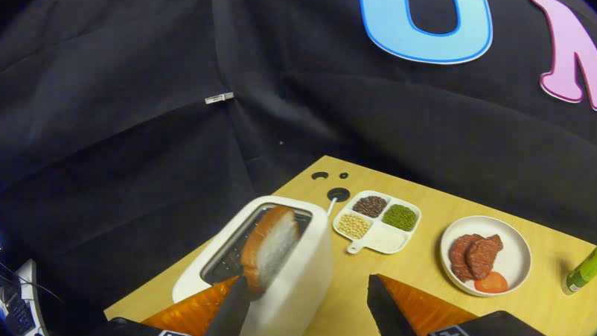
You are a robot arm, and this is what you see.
The camera is separated from the toaster at 289,293 by 7.8 in.
The camera is separated from the table at 340,328 by 10.9 in.
The camera is separated from the divided tray at 378,239 by 16.3 in.
The camera is separated from the point at 288,310 by 8.0 in.
The camera is separated from the point at 329,327 by 11.0 in.
The camera is separated from the point at 498,271 by 11.3 in.
